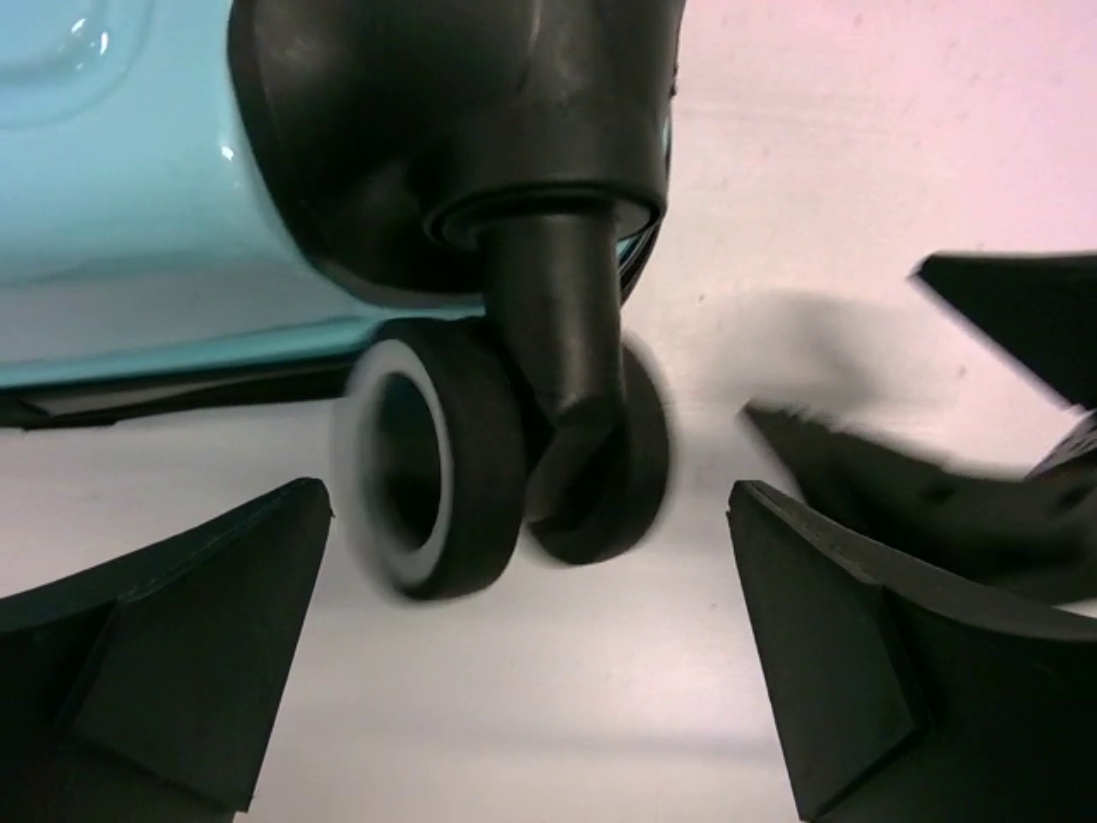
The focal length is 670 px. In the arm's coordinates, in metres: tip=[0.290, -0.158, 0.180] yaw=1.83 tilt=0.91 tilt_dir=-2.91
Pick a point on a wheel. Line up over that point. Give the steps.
Wheel: pixel (614, 501)
Going straight down, the gripper lands at: (521, 463)
Error right in the image: about 0.020 m
Error up in the image: about -0.001 m
Image right, in the arm's axes = (cos(yaw), sin(yaw)) = (cos(1.83), sin(1.83)) = (-0.256, 0.967)
Image up, in the arm's axes = (-sin(yaw), cos(yaw)) = (-0.967, -0.256)
Move = error right * image right + error up * image up = 0.020 * (-0.256, 0.967) + (-0.001) * (-0.967, -0.256) = (-0.004, 0.020) m
Target = tip + move = (0.290, -0.158) + (-0.004, 0.020) = (0.286, -0.138) m
Distance to move = sqrt((-0.004)^2 + 0.020^2) = 0.02040 m
Already lined up (within 0.02 m)? 0.02040 >= 0.02, so no
